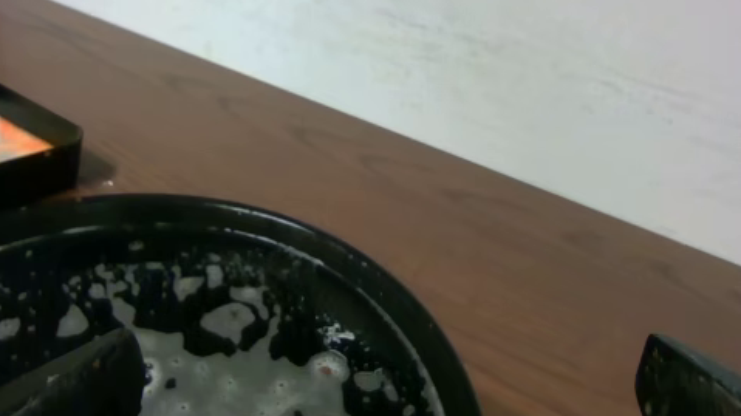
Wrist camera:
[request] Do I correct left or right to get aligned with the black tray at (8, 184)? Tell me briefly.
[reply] Easy: left.
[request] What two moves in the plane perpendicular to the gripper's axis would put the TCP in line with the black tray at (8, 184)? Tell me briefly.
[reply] Go 26.7 centimeters left and 7.0 centimeters down.
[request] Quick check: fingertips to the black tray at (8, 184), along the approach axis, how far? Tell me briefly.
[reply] About 24.9 centimeters along the axis.
